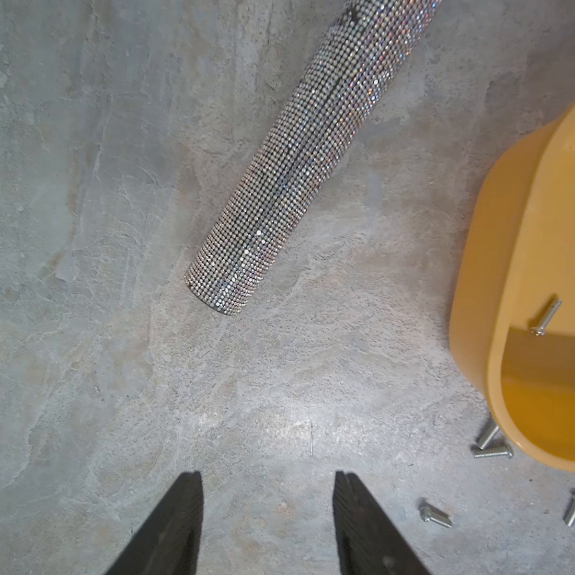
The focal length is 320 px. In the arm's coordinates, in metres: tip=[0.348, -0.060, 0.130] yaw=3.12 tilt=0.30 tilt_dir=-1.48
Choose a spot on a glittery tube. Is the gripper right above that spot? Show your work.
Glittery tube: at (300, 165)
Spot straight below the gripper: (276, 348)
Offset right in the picture ≈ 0.013 m
Offset up in the picture ≈ 0.100 m
Picture right, in the arm's axes = (cos(yaw), sin(yaw)) = (cos(3.12), sin(3.12)) = (-1.000, 0.022)
Picture up, in the arm's axes = (-sin(yaw), cos(yaw)) = (-0.022, -1.000)
Move = offset right · picture right + offset up · picture up = 0.013 · (-1.000, 0.022) + 0.100 · (-0.022, -1.000) = (-0.015, -0.100) m
New position = tip + move = (0.348, -0.060) + (-0.015, -0.100) = (0.333, -0.160) m
Length of the move = √((-0.015)² + (-0.100)²) = 0.101 m
Lined up (within 0.02 m)? 0.101 ≥ 0.02, so no
